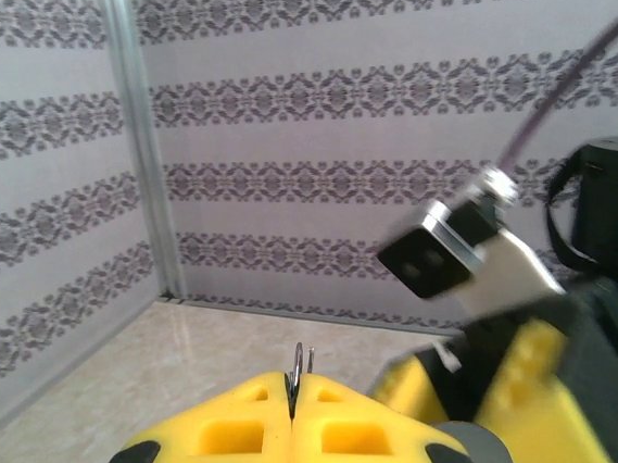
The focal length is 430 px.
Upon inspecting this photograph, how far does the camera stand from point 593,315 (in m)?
0.156

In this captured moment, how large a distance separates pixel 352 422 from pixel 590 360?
11.0cm

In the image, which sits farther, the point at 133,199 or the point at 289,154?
the point at 133,199

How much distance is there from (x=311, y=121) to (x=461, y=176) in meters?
0.237

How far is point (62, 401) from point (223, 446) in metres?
0.585

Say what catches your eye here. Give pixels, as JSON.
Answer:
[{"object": "keyring", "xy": [297, 360]}]

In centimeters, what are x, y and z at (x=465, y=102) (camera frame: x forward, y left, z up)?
(59.1, -21.2, 17.4)

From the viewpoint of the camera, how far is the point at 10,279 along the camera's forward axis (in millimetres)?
542

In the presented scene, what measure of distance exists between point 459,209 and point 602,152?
0.087 m

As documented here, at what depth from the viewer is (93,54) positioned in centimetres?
66.4

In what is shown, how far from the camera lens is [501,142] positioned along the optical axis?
1.955 feet

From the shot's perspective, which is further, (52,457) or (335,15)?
(335,15)

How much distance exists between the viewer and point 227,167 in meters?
0.737

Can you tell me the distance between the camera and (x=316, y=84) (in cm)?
64.1

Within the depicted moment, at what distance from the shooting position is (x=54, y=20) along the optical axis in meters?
0.594

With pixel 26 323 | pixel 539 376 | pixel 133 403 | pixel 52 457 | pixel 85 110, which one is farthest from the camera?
pixel 85 110

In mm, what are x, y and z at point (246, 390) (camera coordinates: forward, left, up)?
(81, 12, -31)

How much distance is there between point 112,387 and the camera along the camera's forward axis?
55.7cm
